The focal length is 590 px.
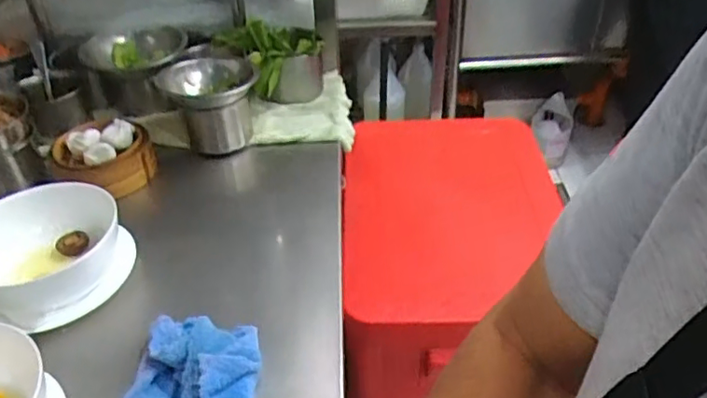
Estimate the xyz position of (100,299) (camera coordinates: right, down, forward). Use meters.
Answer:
(-0.314, 0.124, 0.731)

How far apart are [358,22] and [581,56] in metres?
0.845

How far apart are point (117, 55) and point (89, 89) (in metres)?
0.089

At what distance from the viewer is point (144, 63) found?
107.6 cm

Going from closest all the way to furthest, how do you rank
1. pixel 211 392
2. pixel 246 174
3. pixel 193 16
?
pixel 211 392 < pixel 246 174 < pixel 193 16

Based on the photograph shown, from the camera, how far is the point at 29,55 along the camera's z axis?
3.510ft

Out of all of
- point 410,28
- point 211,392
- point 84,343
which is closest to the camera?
point 211,392

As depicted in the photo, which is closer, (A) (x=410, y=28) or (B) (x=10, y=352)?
(B) (x=10, y=352)

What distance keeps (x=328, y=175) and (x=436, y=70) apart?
1.225 meters

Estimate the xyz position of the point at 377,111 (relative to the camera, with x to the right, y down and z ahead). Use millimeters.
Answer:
(119, -436, 2945)

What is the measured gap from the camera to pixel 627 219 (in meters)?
0.266

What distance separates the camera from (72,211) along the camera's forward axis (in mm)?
770

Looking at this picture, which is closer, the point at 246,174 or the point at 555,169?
the point at 246,174

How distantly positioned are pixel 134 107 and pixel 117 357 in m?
0.528

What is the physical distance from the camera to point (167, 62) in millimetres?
1084

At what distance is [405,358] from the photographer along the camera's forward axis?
1.425 meters

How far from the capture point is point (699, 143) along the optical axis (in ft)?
0.751

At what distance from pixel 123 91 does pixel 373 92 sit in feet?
6.161

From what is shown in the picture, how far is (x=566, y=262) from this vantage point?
31.0 cm

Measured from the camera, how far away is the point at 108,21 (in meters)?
1.101

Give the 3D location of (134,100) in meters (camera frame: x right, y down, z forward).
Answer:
(-0.397, -0.179, 1.070)

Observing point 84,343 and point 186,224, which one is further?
point 186,224

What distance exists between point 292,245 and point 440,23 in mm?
1404
